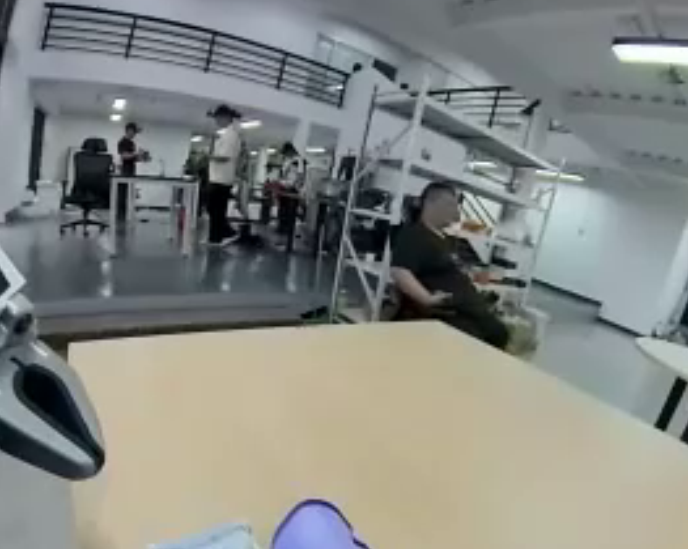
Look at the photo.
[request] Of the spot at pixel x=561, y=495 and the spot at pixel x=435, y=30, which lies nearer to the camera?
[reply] spot at pixel x=561, y=495
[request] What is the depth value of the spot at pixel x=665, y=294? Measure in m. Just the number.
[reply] 4.49
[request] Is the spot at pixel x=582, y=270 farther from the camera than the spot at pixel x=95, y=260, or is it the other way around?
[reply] spot at pixel x=582, y=270
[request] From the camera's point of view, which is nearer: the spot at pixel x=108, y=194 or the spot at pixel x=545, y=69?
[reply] spot at pixel x=545, y=69
